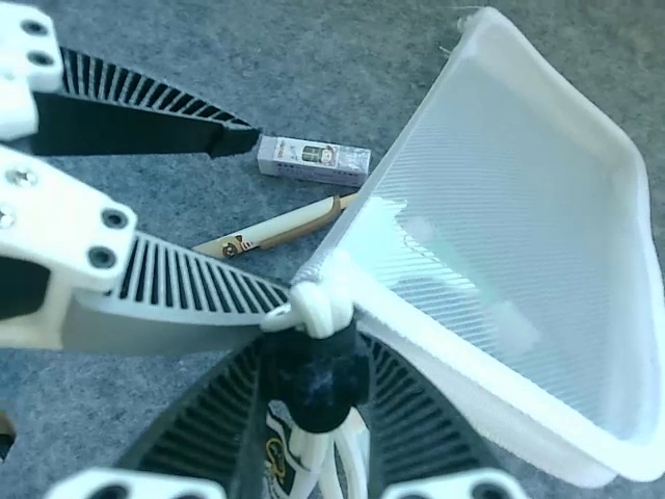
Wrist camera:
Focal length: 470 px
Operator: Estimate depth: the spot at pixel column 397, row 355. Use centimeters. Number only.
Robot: 11.2
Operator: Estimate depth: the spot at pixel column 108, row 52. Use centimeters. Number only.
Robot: 28.7
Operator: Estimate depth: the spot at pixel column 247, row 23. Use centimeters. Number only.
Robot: 30.5
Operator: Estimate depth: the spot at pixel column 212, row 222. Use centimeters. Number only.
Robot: 24.6
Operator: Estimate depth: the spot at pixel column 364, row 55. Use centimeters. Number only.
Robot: 30.0
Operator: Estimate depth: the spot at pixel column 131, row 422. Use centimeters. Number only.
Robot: 20.3
